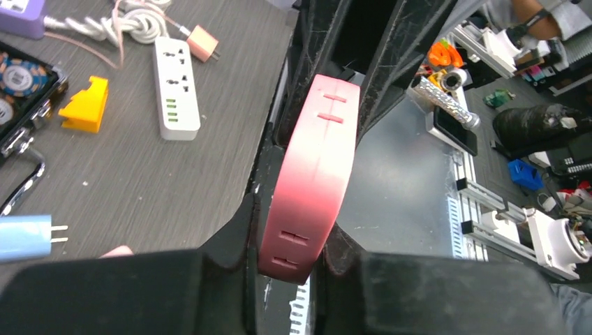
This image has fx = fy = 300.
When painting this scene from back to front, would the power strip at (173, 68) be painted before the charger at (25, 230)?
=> yes
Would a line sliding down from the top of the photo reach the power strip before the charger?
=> yes
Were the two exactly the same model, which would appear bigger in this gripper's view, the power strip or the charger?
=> the charger
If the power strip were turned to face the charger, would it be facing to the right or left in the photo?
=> left
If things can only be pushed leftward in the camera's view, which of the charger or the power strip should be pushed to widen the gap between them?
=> the charger
